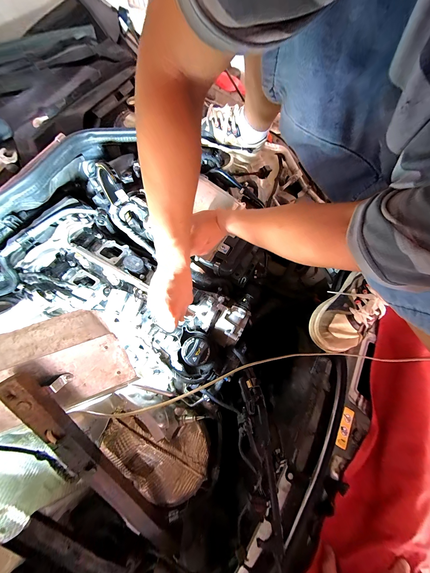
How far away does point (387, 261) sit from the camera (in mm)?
161

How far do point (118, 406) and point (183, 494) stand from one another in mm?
225

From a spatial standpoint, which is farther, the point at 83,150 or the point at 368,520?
the point at 83,150

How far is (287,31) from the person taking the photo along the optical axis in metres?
0.151

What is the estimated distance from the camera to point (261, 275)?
58.4cm

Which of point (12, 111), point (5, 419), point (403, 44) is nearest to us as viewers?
point (403, 44)

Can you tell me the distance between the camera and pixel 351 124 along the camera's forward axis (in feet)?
0.764

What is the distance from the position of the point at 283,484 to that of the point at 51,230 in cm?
78.4

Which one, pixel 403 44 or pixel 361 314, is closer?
pixel 403 44

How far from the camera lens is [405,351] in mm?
473

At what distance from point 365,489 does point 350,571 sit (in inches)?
5.14

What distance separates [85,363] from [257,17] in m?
0.413

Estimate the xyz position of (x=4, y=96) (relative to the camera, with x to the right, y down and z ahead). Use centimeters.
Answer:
(-54.8, -49.4, 48.5)

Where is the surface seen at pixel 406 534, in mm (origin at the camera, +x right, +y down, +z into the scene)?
(343, 444, 334)

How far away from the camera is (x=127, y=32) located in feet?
2.229

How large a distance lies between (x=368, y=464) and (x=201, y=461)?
361 millimetres

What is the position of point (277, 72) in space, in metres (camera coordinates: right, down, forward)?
(0.075, -0.255, 0.223)

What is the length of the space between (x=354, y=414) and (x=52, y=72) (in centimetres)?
119.0

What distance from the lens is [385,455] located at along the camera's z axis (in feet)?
1.343

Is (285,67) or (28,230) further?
(28,230)

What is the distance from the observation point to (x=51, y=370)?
264 mm

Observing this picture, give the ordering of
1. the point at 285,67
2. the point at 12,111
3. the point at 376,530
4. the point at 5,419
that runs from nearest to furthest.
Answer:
the point at 285,67
the point at 5,419
the point at 376,530
the point at 12,111

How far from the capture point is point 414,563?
1.041 feet
